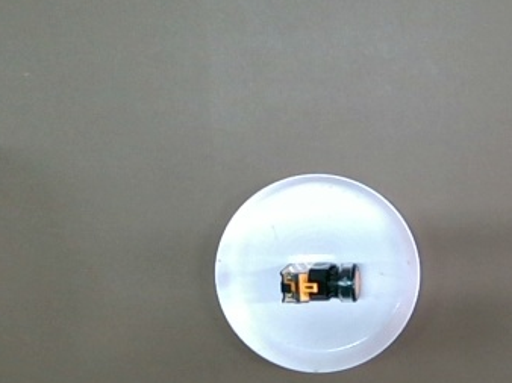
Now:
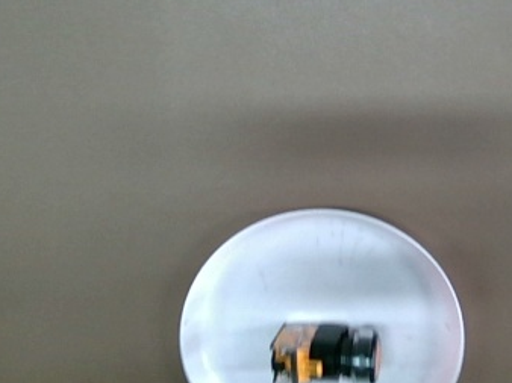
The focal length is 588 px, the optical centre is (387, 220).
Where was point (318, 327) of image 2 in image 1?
[314, 264]
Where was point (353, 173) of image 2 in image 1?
[337, 151]
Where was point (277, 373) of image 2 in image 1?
[285, 294]
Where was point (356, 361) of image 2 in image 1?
[341, 283]
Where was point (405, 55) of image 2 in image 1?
[369, 69]
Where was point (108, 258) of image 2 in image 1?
[164, 217]
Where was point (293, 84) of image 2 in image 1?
[294, 91]
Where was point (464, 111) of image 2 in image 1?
[411, 106]
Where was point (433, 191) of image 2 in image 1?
[393, 163]
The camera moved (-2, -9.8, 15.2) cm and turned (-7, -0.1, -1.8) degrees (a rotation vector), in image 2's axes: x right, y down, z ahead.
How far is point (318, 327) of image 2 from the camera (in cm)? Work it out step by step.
Match in image 1: (314, 264)
Lens distortion: small
Corrected for the turn = (314, 264) rotated by (7, 0.1, 1.8) degrees = (315, 190)
Parallax in y = 190 - 327 = -137 px
Pixels from centre = 190 - 220 = -30 px
Depth = (focal length · move down - pixels from centre · move ahead) / parallax = (588 · (-9.8) - (-30) · 15.2) / (-137) = (-5762.4 - (-456)) / (-137) = -5306.4 / (-137) = 38.7 cm
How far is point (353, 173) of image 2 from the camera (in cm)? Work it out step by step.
Match in image 1: (337, 151)
Lens distortion: small
Corrected for the turn = (337, 151) rotated by (7, 0.1, 1.8) degrees = (340, 75)
Parallax in y = 75 - 173 = -98 px
Pixels from centre = 75 - 220 = -145 px
Depth = (focal length · move down - pixels from centre · move ahead) / parallax = (588 · (-9.8) - (-145) · 15.2) / (-98) = (-5762.4 - (-2204)) / (-98) = -3558.4 / (-98) = 36.3 cm
